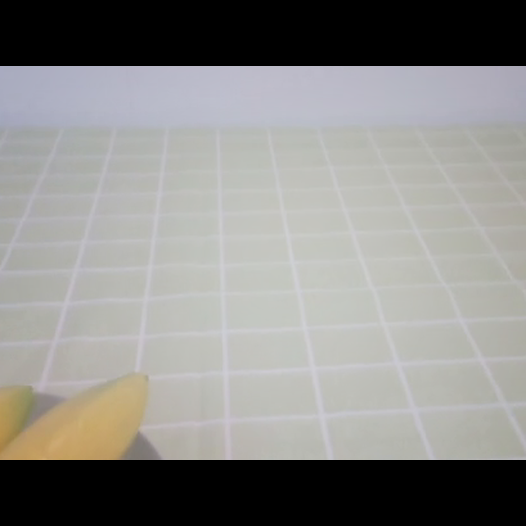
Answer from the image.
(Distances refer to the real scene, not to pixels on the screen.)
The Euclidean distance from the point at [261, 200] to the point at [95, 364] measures 0.23 metres.
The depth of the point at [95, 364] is 0.44 metres.
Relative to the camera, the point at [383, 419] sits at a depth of 0.39 metres.
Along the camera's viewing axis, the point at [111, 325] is 0.47 metres out.
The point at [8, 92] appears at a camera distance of 0.74 metres.
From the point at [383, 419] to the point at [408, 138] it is 0.41 metres.
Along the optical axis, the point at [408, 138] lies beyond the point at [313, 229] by 0.16 metres.
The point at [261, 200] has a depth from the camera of 0.62 metres.
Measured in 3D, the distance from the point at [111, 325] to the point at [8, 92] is 0.36 metres.
